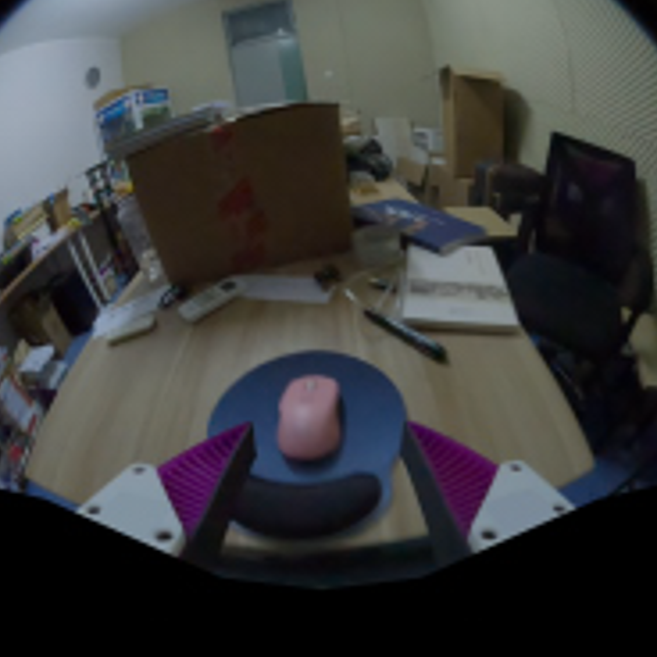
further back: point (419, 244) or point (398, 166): point (398, 166)
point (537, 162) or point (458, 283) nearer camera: point (458, 283)
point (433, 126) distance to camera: 119.5 inches
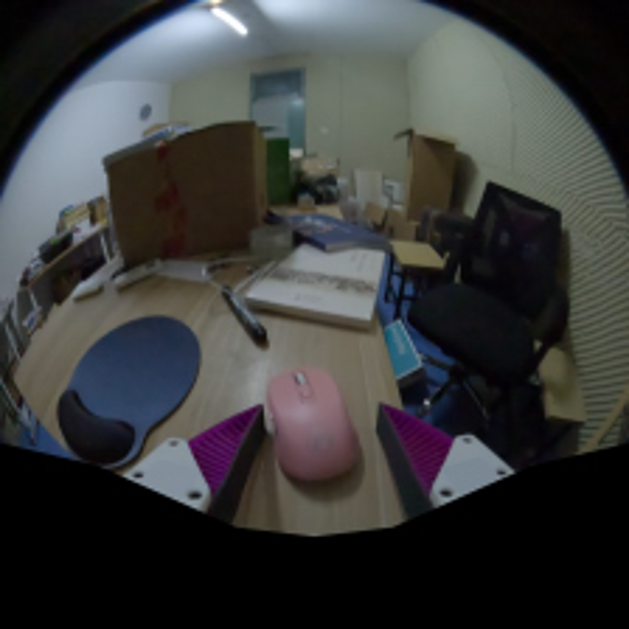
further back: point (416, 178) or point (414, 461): point (416, 178)
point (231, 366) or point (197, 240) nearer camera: point (231, 366)
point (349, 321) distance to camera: 12.0 inches
